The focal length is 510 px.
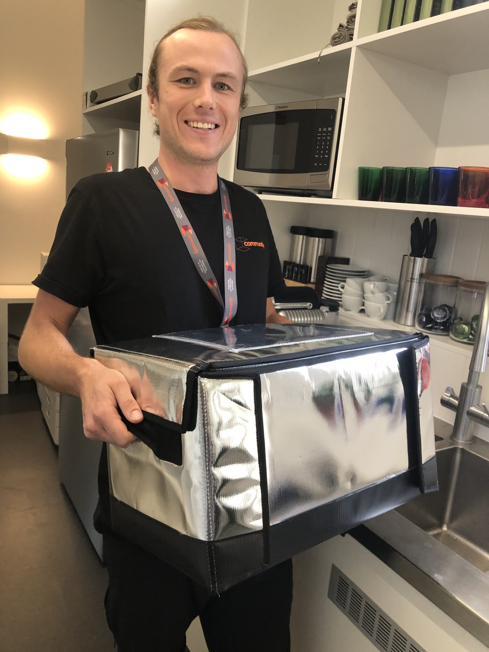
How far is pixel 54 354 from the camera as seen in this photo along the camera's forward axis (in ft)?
2.75

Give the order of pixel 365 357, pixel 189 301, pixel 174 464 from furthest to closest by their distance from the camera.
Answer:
1. pixel 189 301
2. pixel 365 357
3. pixel 174 464

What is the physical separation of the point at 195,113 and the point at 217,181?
15 centimetres

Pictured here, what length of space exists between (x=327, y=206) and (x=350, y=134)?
0.57 m

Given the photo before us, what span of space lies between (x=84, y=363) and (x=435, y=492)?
0.95m

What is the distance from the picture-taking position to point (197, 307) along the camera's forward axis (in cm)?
100

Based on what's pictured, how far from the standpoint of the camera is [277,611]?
0.96 meters

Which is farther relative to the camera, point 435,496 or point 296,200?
point 296,200

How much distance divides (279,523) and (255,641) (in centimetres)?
49

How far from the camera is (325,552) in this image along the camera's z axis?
3.38ft

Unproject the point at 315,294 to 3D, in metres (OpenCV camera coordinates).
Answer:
(0.21, -0.09, 1.51)

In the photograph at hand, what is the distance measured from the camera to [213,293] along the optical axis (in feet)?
3.33

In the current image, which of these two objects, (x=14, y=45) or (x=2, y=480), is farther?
(x=14, y=45)

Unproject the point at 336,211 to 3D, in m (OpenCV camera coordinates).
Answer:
(0.36, -0.45, 2.02)

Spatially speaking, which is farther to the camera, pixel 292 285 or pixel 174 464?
pixel 292 285

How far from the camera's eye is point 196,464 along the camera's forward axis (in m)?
0.57

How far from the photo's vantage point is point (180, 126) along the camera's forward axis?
3.40 feet

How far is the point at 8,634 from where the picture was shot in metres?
1.65

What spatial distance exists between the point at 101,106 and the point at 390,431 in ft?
8.03

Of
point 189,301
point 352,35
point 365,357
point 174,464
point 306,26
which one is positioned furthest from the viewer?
point 306,26

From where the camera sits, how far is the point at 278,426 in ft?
1.94

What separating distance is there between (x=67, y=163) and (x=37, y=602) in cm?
206

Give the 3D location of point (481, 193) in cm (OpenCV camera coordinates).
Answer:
(57, -32, 122)
